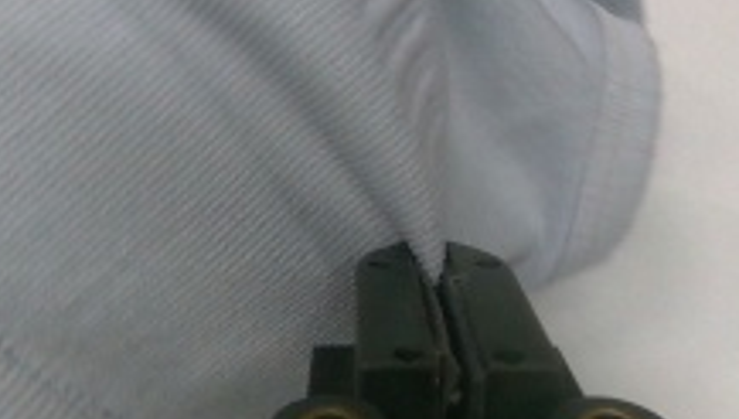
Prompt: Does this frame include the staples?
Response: no

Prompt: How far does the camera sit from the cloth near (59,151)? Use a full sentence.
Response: The scene depth at the cloth near (59,151) is 90mm.

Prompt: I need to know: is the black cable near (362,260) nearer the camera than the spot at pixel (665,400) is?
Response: I don't see the black cable anywhere in the frame.

